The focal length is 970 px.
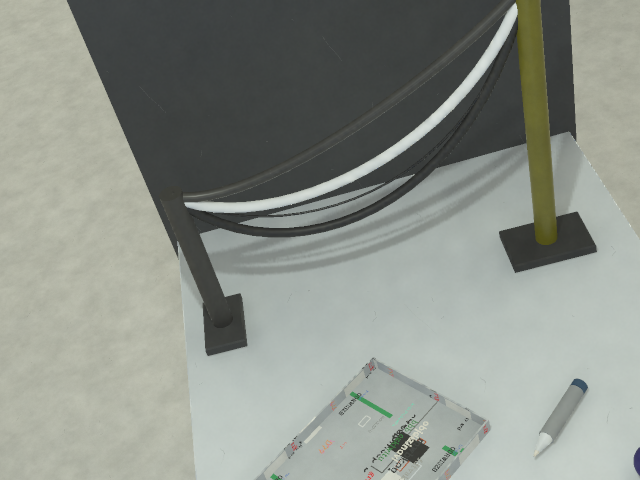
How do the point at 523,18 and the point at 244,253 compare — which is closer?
the point at 523,18

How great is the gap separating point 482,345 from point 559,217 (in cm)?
24.2

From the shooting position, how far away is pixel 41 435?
247.3cm

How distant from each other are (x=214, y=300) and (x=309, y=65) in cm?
35.7

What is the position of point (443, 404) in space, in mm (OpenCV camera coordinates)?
(150, 200, 1175)

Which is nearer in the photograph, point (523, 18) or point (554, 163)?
point (523, 18)

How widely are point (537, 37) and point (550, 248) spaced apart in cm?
32.5

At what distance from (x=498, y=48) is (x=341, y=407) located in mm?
474

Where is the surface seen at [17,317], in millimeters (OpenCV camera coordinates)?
(-886, 227, 2834)

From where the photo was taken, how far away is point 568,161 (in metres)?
1.46

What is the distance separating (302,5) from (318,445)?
58.1 centimetres

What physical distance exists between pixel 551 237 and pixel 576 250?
1.46 inches

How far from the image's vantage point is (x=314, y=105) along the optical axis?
55.45 inches

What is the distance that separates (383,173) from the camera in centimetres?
150.8

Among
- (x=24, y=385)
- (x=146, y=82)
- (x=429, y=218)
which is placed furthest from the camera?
(x=24, y=385)

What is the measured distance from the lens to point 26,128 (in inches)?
142.64

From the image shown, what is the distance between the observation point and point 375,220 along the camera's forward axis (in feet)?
4.78

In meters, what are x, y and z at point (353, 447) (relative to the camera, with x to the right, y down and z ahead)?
(0.040, 0.248, 1.157)

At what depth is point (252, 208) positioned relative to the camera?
122.1cm

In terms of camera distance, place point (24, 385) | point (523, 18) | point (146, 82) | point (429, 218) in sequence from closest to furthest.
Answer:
point (523, 18) < point (146, 82) < point (429, 218) < point (24, 385)

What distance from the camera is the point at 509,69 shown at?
142.3 centimetres

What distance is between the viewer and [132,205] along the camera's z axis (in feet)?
10.23
